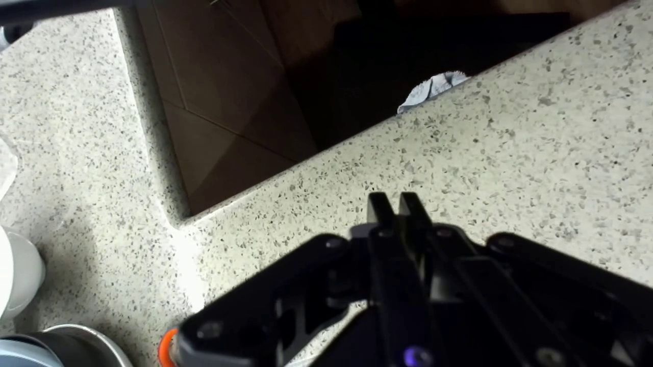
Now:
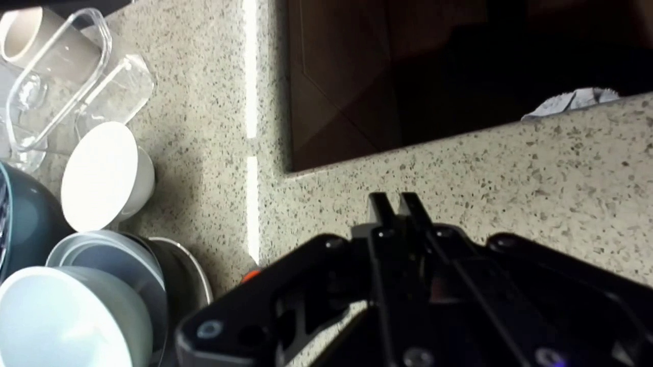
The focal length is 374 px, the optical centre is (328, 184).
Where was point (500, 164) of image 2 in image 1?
[376, 164]
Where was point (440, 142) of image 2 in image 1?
[320, 155]
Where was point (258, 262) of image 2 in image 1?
[175, 318]
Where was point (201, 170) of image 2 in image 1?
[92, 239]
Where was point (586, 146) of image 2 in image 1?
[442, 132]
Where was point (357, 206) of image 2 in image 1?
[259, 236]
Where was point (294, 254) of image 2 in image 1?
on the gripper
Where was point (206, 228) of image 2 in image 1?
[112, 298]
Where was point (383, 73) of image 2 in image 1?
[278, 84]
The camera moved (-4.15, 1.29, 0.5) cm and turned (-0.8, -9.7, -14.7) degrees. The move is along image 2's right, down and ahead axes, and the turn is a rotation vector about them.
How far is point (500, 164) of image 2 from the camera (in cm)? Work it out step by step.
In image 1: (376, 164)
Lens distortion: small
Corrected for the turn = (376, 164) rotated by (0.8, 9.7, 14.7) degrees = (446, 180)
Disparity in x = 446 − 500 = -54 px
Pixels from centre = 446 − 328 = 118 px
Depth = (focal length × move right − pixels from centre × move ahead) ÷ disparity = (374 × (-4.15) − 118 × 0.5) ÷ (-54) = (-1552.1 − 59) ÷ (-54) = -1611.1 ÷ (-54) = 29.8 cm
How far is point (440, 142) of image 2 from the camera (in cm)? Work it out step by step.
In image 1: (320, 155)
Lens distortion: small
Corrected for the turn = (320, 155) rotated by (0.8, 9.7, 14.7) degrees = (392, 156)
Disparity in x = 392 − 440 = -48 px
Pixels from centre = 392 − 328 = 64 px
Depth = (focal length × move right − pixels from centre × move ahead) ÷ disparity = (374 × (-4.15) − 64 × 0.5) ÷ (-48) = (-1552.1 − 32) ÷ (-48) = -1584.1 ÷ (-48) = 33.0 cm
